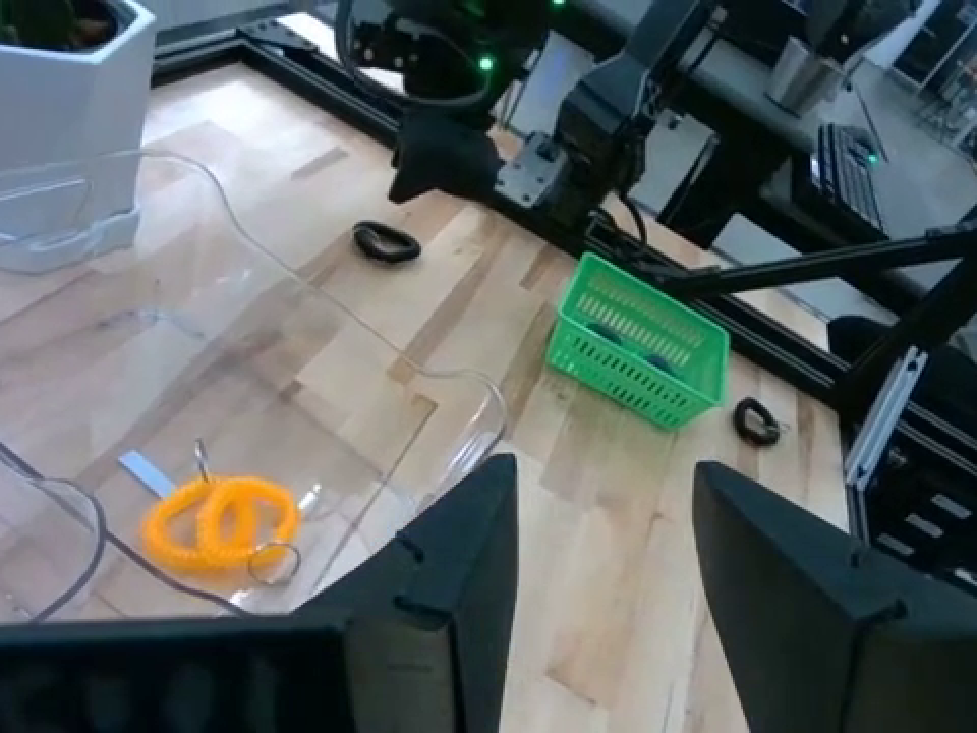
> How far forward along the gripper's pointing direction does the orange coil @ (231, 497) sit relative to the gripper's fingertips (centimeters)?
20.0
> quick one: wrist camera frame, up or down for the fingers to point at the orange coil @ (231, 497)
down
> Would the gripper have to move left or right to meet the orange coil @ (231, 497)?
left
